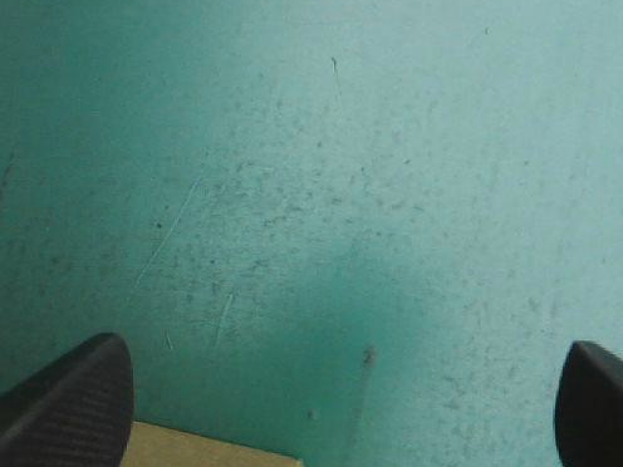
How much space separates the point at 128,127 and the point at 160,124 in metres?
0.01

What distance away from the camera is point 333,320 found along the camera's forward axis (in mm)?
298

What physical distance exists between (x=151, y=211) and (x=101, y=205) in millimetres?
25

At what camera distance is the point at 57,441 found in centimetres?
9.6

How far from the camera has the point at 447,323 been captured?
0.29 m

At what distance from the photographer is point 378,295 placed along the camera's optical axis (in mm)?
297

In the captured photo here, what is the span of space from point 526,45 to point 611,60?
0.04m

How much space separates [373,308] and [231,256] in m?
0.07

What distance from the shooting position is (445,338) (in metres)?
0.29

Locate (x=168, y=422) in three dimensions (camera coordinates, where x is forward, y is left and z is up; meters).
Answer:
(0.300, 0.067, -0.089)

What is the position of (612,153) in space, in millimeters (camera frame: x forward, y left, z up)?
(294, -145, 39)

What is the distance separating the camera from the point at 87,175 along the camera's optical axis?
311 mm

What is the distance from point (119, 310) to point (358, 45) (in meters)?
0.17

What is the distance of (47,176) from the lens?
1.023 ft

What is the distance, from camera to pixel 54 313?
1.009 ft

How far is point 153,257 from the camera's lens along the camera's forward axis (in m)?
0.31

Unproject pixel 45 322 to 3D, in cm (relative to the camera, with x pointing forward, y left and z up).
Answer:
(30.8, 12.7, -4.2)

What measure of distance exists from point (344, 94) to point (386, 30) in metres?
0.04
